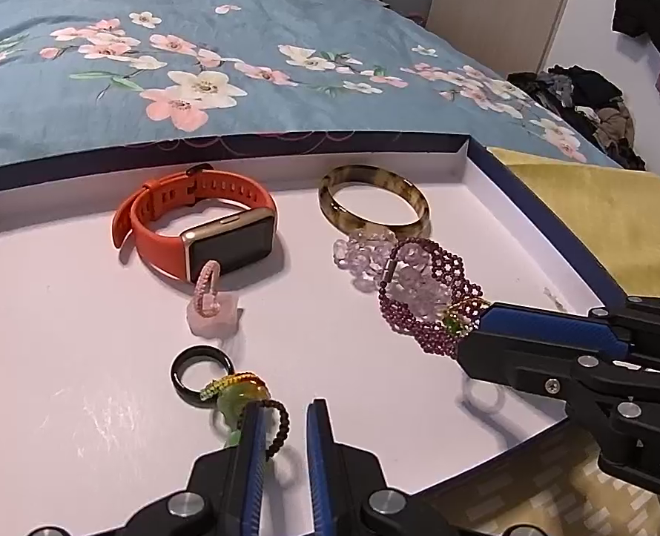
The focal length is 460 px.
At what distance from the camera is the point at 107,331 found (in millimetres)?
159

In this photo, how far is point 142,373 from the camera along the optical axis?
0.493ft

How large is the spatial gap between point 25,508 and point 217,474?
77mm

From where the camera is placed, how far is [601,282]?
0.216 meters

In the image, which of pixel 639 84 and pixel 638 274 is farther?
pixel 639 84

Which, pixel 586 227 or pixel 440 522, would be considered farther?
pixel 586 227

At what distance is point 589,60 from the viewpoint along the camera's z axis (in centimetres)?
152.6

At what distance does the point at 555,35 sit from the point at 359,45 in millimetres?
1345

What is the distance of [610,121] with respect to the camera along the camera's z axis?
1378 mm

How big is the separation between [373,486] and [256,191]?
0.518 feet

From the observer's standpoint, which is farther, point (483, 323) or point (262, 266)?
point (262, 266)

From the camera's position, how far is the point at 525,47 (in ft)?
5.937

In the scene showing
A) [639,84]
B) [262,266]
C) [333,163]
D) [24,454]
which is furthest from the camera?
[639,84]

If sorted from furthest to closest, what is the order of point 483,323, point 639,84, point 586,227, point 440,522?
point 639,84 → point 586,227 → point 483,323 → point 440,522

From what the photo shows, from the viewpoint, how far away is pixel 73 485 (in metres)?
0.114

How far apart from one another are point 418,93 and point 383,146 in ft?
1.569

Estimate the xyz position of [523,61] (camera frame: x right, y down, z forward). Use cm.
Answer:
(91.9, -96.3, 184.2)

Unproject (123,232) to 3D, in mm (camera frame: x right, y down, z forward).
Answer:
(-89, -17, 184)

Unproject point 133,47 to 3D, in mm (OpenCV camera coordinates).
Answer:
(-257, -305, 526)

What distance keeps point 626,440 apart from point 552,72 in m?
1.837

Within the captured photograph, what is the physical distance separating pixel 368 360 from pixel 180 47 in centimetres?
64.6

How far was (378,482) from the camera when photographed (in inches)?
3.50

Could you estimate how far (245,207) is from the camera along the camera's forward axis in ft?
0.748
